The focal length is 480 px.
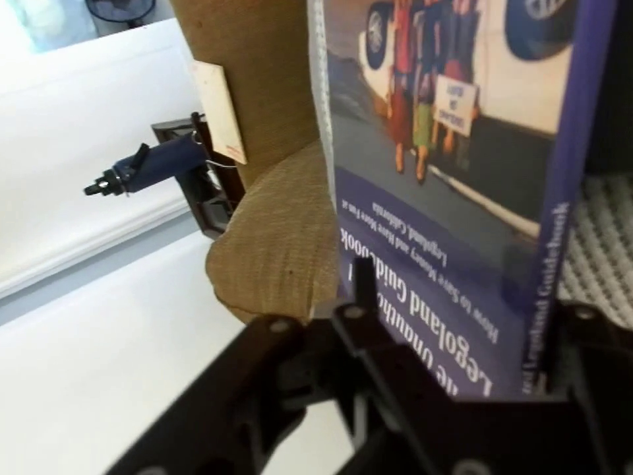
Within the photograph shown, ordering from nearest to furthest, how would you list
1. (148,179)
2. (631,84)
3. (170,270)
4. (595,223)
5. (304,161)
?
1. (631,84)
2. (595,223)
3. (304,161)
4. (148,179)
5. (170,270)

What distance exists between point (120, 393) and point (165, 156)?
644 mm

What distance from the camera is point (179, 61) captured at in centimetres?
237.3

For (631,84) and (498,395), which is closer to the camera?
(631,84)

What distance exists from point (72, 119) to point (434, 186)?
2.396m

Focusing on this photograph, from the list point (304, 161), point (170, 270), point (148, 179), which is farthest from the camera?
point (170, 270)

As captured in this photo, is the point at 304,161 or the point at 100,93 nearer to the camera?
the point at 304,161

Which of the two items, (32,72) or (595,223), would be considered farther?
(32,72)

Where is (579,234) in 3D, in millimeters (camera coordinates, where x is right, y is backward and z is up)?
(77, -138, 1)

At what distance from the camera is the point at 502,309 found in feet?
0.435

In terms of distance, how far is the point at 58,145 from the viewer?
2.216m

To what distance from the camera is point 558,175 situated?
0.108 metres

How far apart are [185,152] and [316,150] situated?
68.8 centimetres

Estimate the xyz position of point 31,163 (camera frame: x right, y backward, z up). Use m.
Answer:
(-1.237, -2.191, 0.321)

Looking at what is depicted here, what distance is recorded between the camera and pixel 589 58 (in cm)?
9.6

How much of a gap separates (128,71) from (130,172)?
45.23 inches

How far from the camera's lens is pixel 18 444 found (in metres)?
1.098

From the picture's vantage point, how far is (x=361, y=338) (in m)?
0.113

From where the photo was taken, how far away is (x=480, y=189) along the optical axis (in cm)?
13.2

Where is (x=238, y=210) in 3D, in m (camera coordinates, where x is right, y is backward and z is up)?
(-0.152, -0.957, 0.054)

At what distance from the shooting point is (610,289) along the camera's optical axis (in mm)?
138

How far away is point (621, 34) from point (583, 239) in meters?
0.057

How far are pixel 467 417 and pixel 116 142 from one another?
249.4cm
